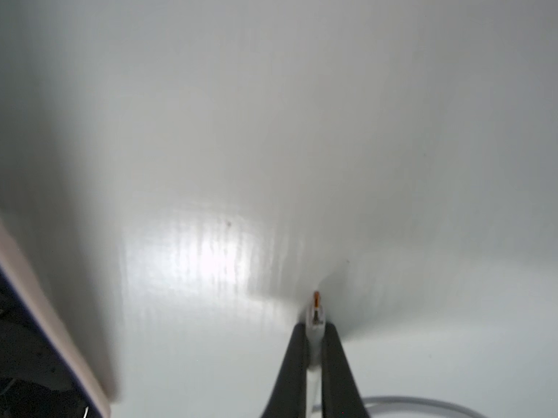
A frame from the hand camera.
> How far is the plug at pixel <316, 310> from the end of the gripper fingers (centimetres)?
1.3 centimeters
